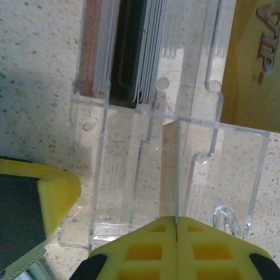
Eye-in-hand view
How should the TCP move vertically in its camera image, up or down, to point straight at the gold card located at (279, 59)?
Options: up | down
up
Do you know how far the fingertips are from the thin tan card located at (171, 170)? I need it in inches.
1 in.
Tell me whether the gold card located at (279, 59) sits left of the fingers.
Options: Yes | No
No
